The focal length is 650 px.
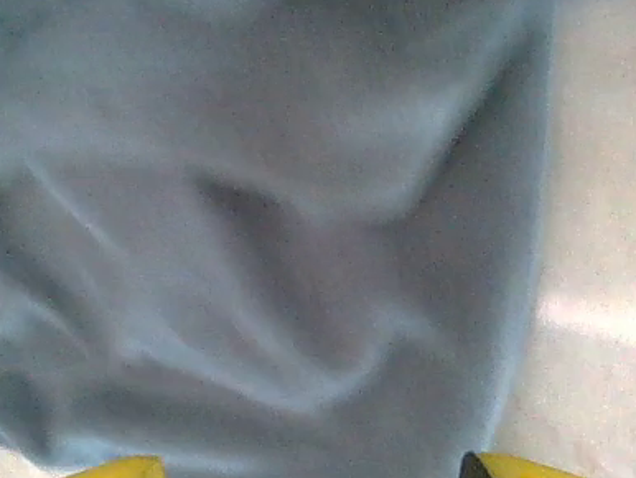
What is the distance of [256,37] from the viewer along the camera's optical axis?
13.9 centimetres

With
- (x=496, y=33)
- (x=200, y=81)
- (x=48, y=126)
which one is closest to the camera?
(x=496, y=33)

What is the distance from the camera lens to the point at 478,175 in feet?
0.442

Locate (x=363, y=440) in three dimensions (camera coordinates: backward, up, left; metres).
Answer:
(-0.169, -0.053, -0.012)

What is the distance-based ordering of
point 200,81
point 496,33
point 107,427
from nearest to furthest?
point 496,33 → point 200,81 → point 107,427

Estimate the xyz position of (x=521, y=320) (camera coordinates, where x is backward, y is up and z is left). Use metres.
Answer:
(-0.146, -0.018, -0.046)

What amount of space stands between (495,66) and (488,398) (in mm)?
76

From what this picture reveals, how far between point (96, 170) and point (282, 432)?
8.7 centimetres

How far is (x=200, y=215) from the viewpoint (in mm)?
162

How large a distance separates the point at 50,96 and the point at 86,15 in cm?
2.5

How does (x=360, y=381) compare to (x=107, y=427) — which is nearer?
(x=360, y=381)

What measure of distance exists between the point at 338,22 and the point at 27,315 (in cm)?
14.5

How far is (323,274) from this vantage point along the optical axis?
15.6 cm

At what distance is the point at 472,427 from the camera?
0.515 feet

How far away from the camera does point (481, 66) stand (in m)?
0.124

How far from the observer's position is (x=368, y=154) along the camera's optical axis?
0.134 m

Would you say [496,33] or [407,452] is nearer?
[496,33]

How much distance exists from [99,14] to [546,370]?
136 mm

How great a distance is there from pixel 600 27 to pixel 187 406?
14.3 cm

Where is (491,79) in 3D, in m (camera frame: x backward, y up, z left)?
(-0.125, 0.030, -0.033)

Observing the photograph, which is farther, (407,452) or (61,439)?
(61,439)

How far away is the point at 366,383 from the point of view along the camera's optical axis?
16.1cm

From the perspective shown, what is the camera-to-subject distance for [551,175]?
0.135m
